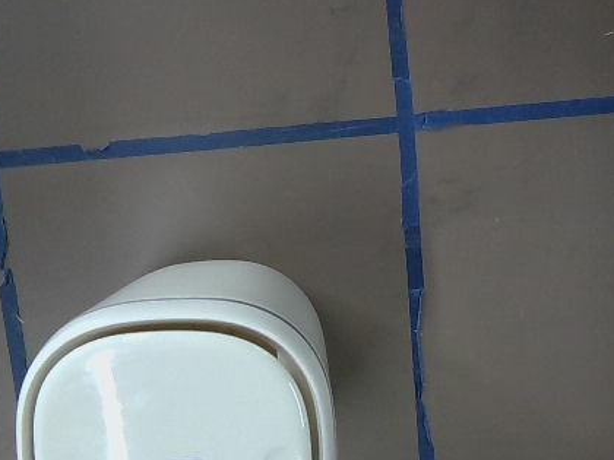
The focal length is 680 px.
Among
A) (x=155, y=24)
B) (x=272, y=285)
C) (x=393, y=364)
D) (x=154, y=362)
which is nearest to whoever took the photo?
(x=154, y=362)

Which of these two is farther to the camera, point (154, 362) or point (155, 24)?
point (155, 24)

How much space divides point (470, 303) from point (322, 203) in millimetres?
110

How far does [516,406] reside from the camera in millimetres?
421

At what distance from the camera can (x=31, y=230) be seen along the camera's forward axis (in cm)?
40.8

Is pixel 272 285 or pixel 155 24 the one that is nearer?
pixel 272 285

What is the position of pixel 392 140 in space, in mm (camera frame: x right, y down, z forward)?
(51, -53, 396)

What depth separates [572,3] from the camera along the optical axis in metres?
0.38

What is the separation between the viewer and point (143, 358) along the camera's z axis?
276mm

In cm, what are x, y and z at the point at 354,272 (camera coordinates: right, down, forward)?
(2.9, 2.6, 40.9)

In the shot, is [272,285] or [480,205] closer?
[272,285]

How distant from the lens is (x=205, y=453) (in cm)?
28.2

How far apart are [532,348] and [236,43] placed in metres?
0.26

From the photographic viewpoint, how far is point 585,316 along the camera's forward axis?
0.41 m

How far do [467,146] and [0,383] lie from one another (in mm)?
314

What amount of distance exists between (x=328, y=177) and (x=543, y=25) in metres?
0.15

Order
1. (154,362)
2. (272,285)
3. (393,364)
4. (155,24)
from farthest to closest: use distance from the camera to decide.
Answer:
(393,364), (155,24), (272,285), (154,362)

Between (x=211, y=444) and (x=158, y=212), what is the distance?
0.17 m

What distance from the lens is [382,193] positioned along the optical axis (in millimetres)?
401

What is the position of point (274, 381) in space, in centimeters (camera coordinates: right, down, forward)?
(-1.3, 6.2, 27.7)

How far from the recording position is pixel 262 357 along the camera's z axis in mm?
276

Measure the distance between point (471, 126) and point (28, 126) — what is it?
0.839 feet

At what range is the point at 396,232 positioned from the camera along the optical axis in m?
0.41
